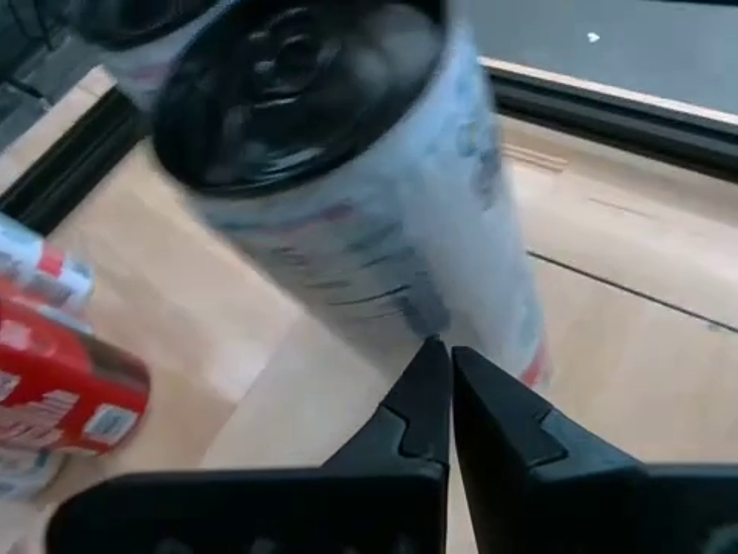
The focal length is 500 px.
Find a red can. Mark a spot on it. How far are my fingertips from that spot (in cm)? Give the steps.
Where the fingertips would meet: at (461, 362), depth ≈ 10.9 cm
Red can: at (22, 383), depth ≈ 23.9 cm
Ahead = object depth − fingertip depth = 23.9 − 10.9 = 13.0 cm
Right of the fingertips ≈ -20.0 cm
Down from the fingertips ≈ 3.3 cm
Distance = √(ahead² + right² + down²) = √(13.0² + (-20.0)² + 3.3²) = 24.1 cm
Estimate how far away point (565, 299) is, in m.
0.216
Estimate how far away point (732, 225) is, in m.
0.252
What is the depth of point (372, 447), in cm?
6.2
